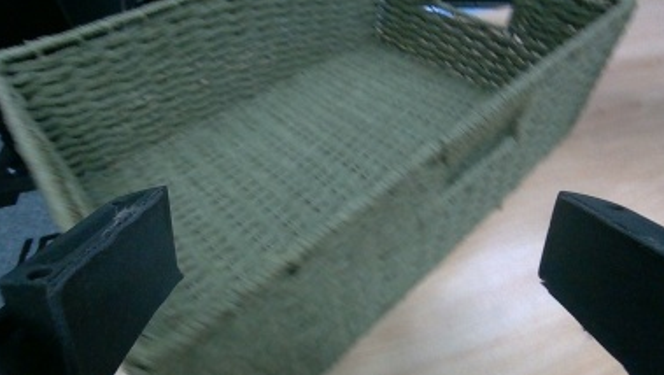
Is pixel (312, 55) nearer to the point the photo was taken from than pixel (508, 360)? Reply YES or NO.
NO.
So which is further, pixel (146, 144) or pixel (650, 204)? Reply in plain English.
Between pixel (146, 144) and pixel (650, 204), the one lying at greater depth is pixel (146, 144).
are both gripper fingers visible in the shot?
Yes, there's one on the left and one on the right.
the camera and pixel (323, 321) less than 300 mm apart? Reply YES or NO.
YES.
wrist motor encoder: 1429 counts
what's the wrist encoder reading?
The wrist encoder reads 1429 counts.
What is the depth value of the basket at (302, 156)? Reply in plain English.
The basket at (302, 156) appears at a camera distance of 343 mm.
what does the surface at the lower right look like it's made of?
Light wood or wood laminate
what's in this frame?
A blurry wrist-camera view of an empty-looking green woven basket on a light wood-look surface, with two dark gripper fingers at the sides.
